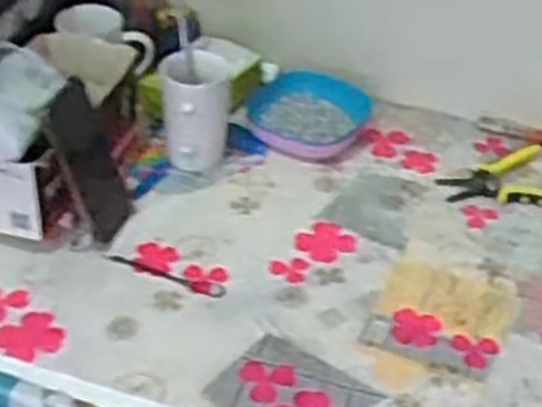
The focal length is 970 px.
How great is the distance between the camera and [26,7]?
1.068 metres

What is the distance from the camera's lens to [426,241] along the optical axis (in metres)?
1.026

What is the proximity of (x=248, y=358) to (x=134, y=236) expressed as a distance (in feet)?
0.639

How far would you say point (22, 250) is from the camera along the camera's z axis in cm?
97.0

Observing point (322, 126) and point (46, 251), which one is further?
point (322, 126)

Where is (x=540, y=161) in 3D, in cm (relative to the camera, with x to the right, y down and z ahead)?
(30.6, -4.7, 112.1)

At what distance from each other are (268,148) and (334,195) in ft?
0.325

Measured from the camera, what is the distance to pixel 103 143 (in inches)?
40.05

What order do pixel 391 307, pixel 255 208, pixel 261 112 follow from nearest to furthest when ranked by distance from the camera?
pixel 391 307, pixel 255 208, pixel 261 112

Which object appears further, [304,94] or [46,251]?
[304,94]

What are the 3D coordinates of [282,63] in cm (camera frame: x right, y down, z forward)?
(1.5, -18.0, 125.5)

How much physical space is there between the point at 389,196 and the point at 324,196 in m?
0.070

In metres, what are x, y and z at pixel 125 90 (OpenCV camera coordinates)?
(-0.164, -0.127, 1.096)

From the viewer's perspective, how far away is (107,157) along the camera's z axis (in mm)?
1020

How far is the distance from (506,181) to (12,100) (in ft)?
1.783

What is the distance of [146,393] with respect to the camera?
839mm

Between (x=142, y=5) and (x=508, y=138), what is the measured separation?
0.474 metres

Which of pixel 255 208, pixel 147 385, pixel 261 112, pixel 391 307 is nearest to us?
pixel 147 385

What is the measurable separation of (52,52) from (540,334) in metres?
0.596

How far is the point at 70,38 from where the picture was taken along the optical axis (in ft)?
3.552

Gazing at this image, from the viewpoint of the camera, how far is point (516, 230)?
1032 millimetres

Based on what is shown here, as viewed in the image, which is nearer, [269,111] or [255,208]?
[255,208]

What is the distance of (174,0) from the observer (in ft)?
3.922
